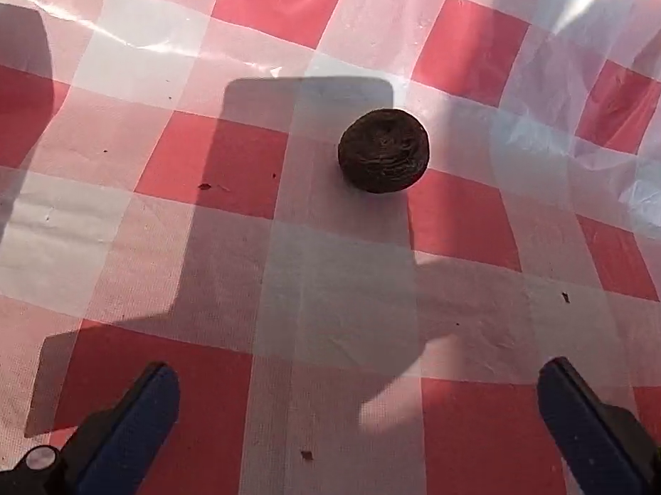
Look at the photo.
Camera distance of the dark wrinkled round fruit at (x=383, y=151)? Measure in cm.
I'd estimate 17.7 centimetres.
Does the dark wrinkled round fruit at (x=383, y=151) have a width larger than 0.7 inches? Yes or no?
Yes.
